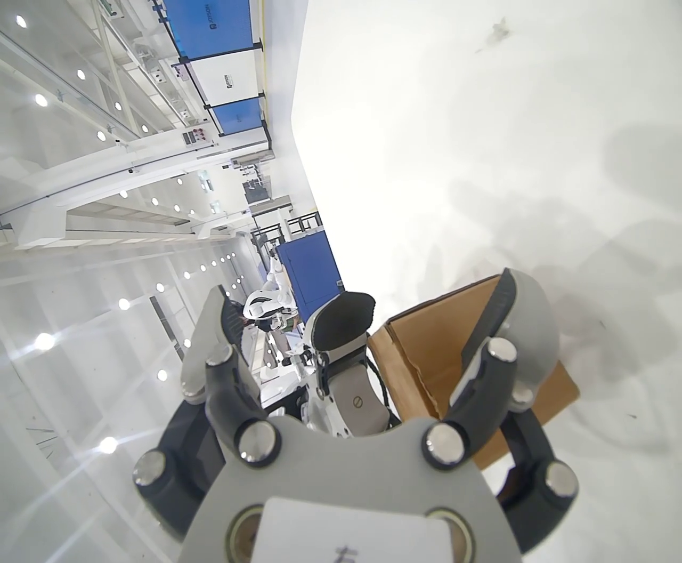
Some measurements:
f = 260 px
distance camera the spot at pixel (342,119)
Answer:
30.1 cm
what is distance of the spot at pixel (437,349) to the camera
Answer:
12.8 cm
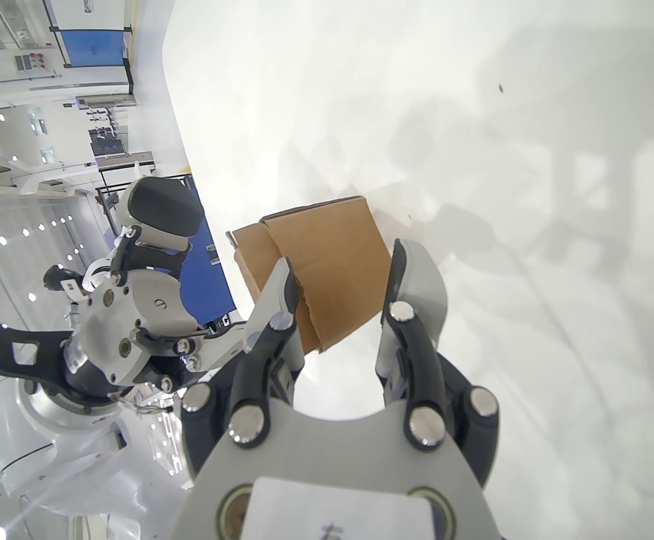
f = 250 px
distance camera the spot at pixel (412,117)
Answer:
13.8 cm
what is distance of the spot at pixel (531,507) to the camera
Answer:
16.1 cm
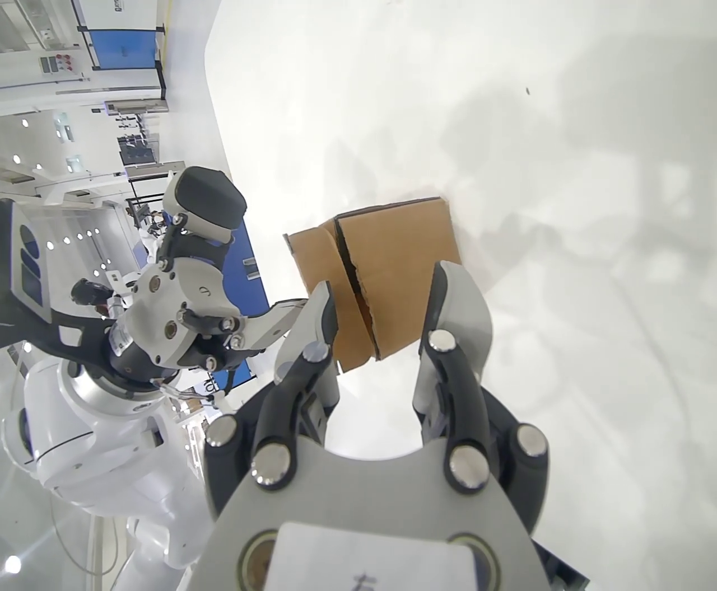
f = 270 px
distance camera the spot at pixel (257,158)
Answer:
41.2 cm
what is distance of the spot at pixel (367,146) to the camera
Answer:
21.8 cm
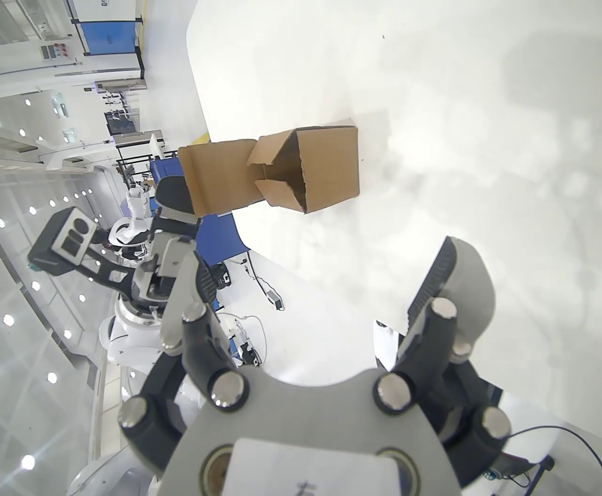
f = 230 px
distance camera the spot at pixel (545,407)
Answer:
18.7 cm
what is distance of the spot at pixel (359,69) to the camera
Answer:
22.1 cm
